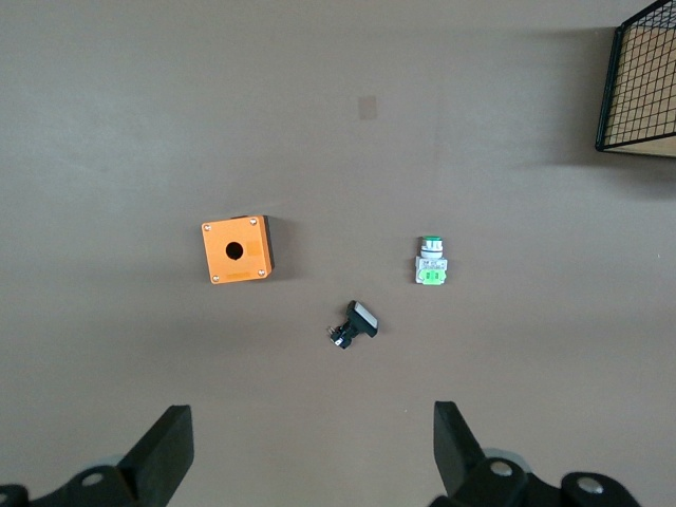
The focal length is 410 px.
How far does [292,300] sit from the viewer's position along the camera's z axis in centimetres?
57.5

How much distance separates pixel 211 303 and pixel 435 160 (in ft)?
1.202

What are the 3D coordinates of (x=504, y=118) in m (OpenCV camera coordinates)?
(0.216, -0.184, 0.539)

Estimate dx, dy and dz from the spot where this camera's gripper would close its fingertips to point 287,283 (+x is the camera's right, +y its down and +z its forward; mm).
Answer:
(-64, -27, 407)

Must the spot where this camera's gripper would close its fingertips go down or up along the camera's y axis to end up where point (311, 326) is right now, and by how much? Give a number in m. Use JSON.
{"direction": "down", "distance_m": 0.035}

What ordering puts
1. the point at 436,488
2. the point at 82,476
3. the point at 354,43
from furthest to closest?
the point at 436,488 > the point at 354,43 > the point at 82,476

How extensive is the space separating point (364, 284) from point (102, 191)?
37.9cm

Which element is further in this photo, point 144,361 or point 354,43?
point 144,361

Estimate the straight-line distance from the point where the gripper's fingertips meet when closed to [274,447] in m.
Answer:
0.505

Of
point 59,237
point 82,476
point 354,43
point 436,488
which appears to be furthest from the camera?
point 436,488

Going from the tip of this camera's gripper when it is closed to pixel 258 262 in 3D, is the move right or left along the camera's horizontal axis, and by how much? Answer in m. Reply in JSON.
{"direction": "left", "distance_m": 0.092}

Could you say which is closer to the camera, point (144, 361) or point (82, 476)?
point (82, 476)

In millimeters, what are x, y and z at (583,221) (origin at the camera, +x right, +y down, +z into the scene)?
(333, -51, 559)

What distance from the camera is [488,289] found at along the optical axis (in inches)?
22.57

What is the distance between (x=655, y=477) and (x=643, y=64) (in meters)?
0.592

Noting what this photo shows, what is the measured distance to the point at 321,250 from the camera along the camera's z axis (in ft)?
1.853

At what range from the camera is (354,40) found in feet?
1.719

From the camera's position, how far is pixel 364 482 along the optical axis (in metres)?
0.619

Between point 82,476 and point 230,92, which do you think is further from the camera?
point 230,92

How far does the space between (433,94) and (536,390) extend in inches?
17.50

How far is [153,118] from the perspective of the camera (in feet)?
1.764

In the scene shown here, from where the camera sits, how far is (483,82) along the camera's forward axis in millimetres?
532

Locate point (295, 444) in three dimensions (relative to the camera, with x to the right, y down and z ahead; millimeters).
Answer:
(-69, 278, 609)

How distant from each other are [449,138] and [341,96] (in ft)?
0.502

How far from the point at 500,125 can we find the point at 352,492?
57.5 cm

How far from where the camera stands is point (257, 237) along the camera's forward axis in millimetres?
500

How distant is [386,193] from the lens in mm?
553
